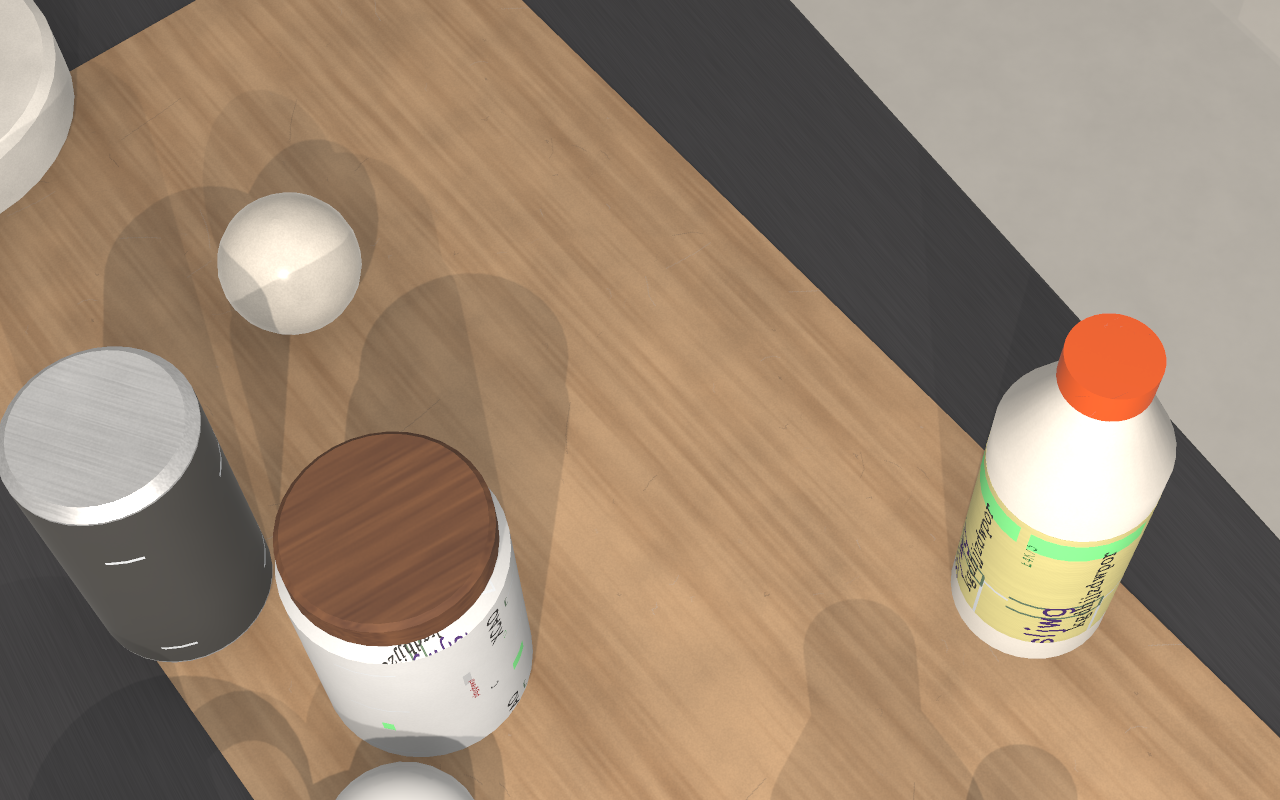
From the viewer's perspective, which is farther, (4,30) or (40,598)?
(4,30)

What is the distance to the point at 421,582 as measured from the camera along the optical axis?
22.07 inches

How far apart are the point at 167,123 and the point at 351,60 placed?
0.282ft

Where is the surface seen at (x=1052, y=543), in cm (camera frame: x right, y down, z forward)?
(13.3, 4.6, 58.3)

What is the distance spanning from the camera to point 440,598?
1.829 ft

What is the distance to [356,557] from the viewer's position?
56.5 cm

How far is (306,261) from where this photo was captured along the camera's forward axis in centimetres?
70.0

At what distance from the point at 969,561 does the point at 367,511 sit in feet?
0.701

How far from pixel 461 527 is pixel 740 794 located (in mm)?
152

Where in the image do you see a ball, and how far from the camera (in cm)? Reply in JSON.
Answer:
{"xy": [289, 263], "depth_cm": 69.8}

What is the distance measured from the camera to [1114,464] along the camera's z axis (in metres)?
0.552

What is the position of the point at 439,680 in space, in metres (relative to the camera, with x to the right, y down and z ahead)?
(-0.065, 0.091, 0.588)

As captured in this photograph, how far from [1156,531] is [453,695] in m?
0.276

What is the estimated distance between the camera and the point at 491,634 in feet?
1.935

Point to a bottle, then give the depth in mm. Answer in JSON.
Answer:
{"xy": [1065, 490], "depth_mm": 560}

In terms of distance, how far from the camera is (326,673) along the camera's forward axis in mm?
598

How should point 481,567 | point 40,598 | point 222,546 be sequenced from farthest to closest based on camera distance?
point 40,598, point 222,546, point 481,567

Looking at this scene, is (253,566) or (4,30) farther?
(4,30)

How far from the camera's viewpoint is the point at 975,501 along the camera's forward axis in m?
0.617
